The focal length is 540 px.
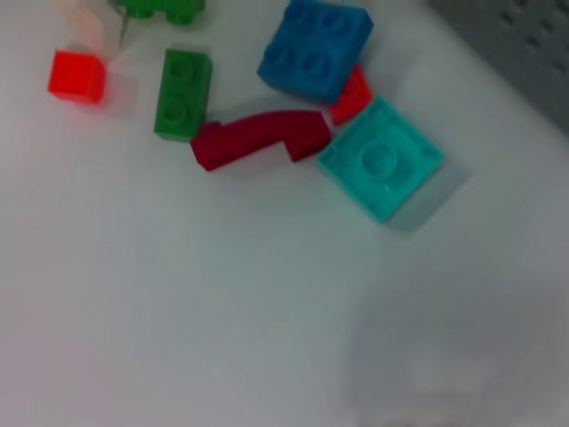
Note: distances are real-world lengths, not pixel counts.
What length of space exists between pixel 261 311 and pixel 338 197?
0.167 feet

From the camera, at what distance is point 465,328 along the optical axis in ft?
0.631

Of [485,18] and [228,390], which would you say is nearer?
[485,18]

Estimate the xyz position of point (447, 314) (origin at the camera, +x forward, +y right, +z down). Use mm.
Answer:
(194, 56, 35)

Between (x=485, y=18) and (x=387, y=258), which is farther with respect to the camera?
(x=387, y=258)

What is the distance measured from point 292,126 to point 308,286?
0.058 metres

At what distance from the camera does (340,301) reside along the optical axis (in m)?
0.197

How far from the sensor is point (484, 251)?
0.641ft

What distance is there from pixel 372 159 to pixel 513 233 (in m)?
0.057

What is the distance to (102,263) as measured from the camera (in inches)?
8.03

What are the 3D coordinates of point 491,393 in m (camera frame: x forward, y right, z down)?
(0.189, 0.070, 0.061)

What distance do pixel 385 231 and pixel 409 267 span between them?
0.051 feet

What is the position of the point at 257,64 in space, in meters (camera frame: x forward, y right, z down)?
(0.208, -0.013, -0.059)

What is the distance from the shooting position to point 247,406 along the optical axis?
0.194 metres

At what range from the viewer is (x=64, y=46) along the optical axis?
21.4 cm

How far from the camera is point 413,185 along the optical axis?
0.620ft

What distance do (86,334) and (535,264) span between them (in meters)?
0.165

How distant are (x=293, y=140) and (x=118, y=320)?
9.3 cm

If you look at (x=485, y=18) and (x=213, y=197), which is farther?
(x=213, y=197)

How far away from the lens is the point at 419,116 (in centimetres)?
20.2

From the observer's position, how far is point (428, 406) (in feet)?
0.622
